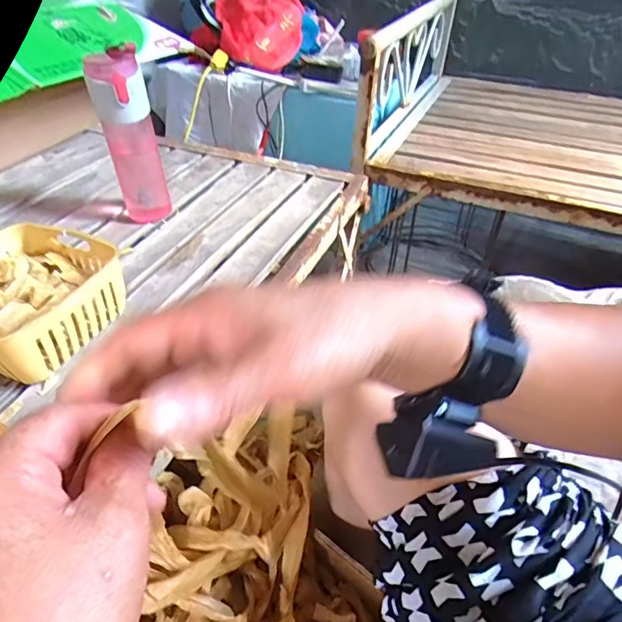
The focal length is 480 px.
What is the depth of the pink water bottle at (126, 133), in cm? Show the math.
Opposite edges: (107, 48), (157, 222)
Physical size ≈ 25.5 cm
Size in pixels = sqrt((157 - 107)^2 + (222 - 48)^2) = 181 px
Depth = focal length * physical size / size in pixels = 480 * 25.5 / 181 = 67.6 cm
